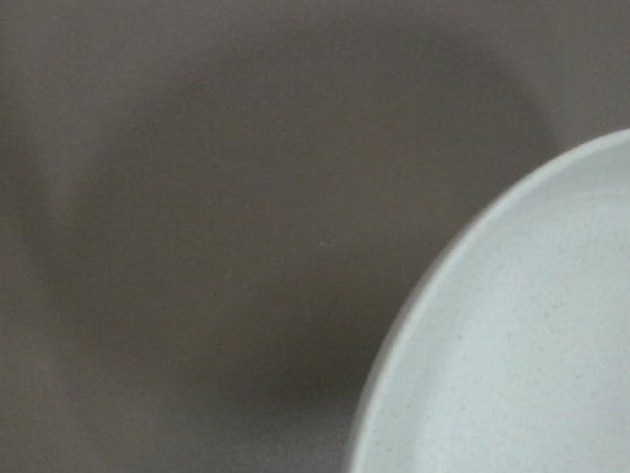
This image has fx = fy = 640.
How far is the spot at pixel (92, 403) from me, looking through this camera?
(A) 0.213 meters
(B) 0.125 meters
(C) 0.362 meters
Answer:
A
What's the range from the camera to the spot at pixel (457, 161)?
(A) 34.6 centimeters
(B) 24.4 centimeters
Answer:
B
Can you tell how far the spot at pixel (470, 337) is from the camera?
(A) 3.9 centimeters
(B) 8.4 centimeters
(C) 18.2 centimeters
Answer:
C
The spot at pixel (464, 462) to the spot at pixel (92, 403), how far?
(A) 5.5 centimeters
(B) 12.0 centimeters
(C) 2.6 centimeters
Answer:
B
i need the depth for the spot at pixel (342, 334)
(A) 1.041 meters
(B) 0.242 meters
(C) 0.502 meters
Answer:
B
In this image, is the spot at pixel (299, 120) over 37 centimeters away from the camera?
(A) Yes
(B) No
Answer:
B
